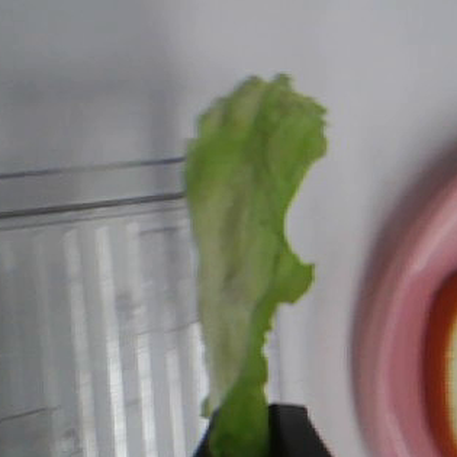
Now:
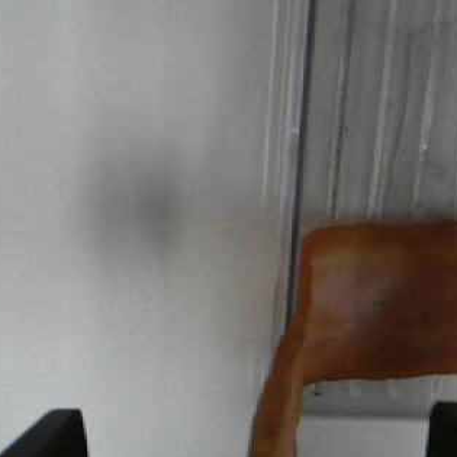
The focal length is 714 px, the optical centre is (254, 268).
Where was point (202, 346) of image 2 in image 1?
out of view
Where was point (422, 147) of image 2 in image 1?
out of view
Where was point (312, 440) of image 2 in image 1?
out of view
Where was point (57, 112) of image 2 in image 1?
out of view
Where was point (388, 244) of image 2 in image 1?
out of view
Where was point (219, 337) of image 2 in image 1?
out of view
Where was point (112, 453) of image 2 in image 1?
out of view
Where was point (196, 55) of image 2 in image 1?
out of view
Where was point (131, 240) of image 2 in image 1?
out of view
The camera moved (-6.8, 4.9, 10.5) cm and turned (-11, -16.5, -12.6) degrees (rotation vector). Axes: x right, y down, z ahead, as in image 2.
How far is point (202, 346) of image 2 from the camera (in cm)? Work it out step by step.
Match in image 1: out of view, so can't triangulate
Depth ≈ 19.5 cm
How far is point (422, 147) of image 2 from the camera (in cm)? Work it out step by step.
Match in image 1: out of view, so can't triangulate
Depth ≈ 18.2 cm
